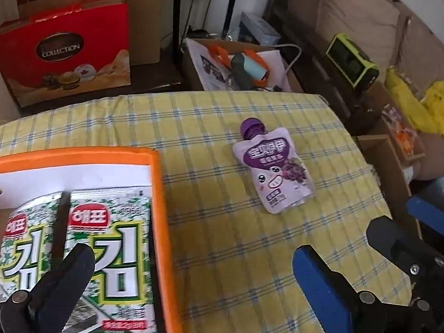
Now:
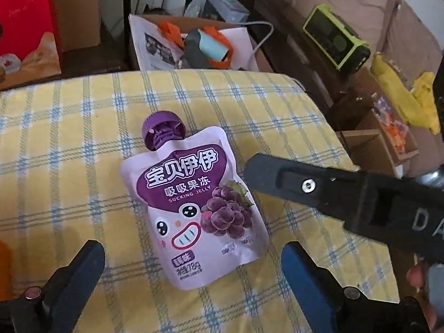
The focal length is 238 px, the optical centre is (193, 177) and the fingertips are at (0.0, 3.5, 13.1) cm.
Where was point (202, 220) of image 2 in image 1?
[283, 174]
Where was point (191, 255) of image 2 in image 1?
[279, 191]
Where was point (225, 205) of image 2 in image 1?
[292, 167]
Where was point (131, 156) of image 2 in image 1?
[237, 142]
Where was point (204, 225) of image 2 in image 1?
[284, 176]
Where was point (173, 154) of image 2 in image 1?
[262, 141]
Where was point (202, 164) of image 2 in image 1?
[277, 147]
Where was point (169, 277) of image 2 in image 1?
[265, 206]
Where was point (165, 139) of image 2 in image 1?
[256, 133]
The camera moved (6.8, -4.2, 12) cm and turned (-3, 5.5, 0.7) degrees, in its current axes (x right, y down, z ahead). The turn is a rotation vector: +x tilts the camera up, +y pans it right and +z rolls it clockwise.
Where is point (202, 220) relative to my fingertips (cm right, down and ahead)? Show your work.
In image 1: (283, 174)
Lens distortion: small
Corrected for the turn = (283, 174) rotated by (3, -5.5, -0.7) degrees = (258, 161)
Disparity in y = 161 - 220 = -59 px
Pixels from centre = 161 - 177 = -16 px
Depth = (focal length * move down - pixels from centre * move ahead) / disparity = (238 * (-4.2) - (-16) * 12) / (-59) = (-999.6 - (-192)) / (-59) = -807.6 / (-59) = 13.7 cm
Right of the camera = (x - centre x) * depth / focal length = (202 - 193) * 13.7 / 238 = 0.5 cm
Down from the camera = (y - centre y) * depth / focal length = (220 - 177) * 13.7 / 238 = 2.5 cm
From the fingertips = (right, down, depth) - fingertips = (0.5, 2.5, 13.7) - (0.0, 3.5, 13.1) = (0.5, -1.0, 0.6) cm
Is that point where the fingertips would close? maybe
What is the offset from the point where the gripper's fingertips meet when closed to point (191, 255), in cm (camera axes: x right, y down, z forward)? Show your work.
In image 1: (279, 191)
Lens distortion: small
Corrected for the turn = (279, 191) rotated by (3, -5.5, -0.7) degrees = (254, 177)
Disparity in y = 177 - 255 = -78 px
Pixels from centre = 177 - 177 = 0 px
Depth = (focal length * move down - pixels from centre * move ahead) / disparity = (238 * (-4.2) - 0 * 12) / (-78) = (-999.6 - 0) / (-78) = -999.6 / (-78) = 12.8 cm
Right of the camera ≈ -0.1 cm
Down from the camera ≈ 4.4 cm
From the fingertips = (right, down, depth) - fingertips = (-0.1, 4.4, 12.8) - (0.0, 3.5, 13.1) = (-0.1, 0.9, -0.3) cm
Is that point where the fingertips would close? yes
